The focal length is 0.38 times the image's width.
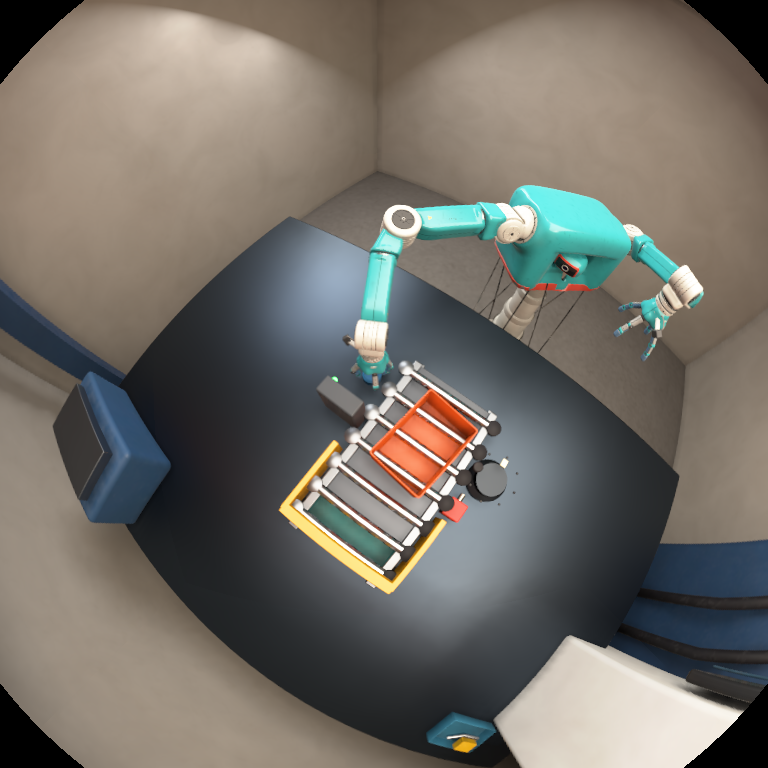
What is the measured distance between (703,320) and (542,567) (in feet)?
9.063

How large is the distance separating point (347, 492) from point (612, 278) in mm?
2833

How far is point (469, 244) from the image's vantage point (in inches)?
89.04

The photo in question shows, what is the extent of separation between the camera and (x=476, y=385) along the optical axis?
868 millimetres

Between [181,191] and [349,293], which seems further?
[181,191]

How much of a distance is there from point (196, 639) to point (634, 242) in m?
2.225

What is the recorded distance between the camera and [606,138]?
1.114 metres

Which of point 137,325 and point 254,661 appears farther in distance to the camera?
point 137,325

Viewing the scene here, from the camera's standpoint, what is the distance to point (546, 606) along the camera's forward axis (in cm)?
60.8

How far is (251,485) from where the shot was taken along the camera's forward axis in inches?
29.47

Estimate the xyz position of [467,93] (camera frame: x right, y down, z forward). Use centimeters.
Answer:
(67.2, -233.7, 146.2)

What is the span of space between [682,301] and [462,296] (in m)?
1.728

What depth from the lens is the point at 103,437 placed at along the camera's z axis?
55.2 cm

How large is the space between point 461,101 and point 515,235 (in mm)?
2119

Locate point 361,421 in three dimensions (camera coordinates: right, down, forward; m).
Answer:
(-0.062, 0.103, 0.797)

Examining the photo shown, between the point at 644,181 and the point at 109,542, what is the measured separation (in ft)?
12.525

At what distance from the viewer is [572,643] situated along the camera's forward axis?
1.670ft

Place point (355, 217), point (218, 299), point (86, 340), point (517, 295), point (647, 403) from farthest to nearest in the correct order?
point (355, 217) → point (647, 403) → point (86, 340) → point (517, 295) → point (218, 299)

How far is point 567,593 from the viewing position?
61.7cm

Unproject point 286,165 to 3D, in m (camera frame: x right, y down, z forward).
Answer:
(-0.786, -1.761, 1.817)

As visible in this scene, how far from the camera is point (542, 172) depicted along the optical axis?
171.5 centimetres

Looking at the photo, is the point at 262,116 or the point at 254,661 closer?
the point at 254,661

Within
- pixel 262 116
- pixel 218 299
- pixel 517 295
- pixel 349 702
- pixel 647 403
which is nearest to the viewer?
pixel 349 702
